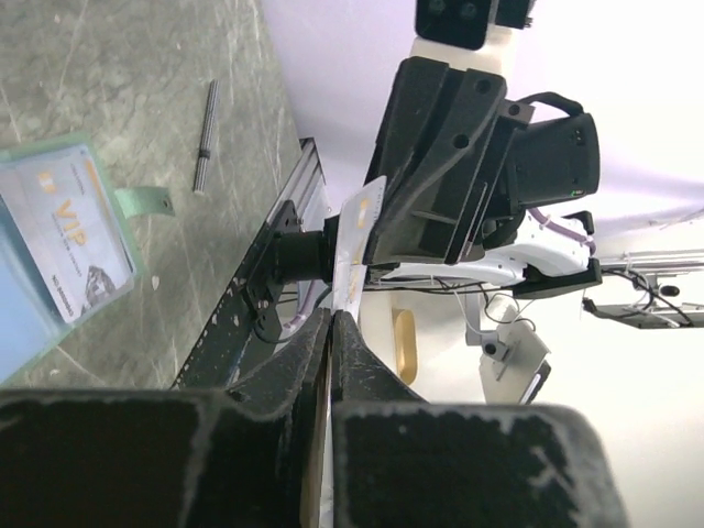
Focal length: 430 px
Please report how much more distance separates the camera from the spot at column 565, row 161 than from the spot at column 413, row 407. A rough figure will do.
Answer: 25 cm
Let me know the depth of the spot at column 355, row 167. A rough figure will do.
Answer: 78 cm
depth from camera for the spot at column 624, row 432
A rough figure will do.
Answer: 121 cm
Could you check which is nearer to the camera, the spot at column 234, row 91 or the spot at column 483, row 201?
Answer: the spot at column 483, row 201
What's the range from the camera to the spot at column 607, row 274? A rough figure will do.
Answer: 82 cm
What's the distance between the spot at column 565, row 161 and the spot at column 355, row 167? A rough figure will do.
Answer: 53 cm
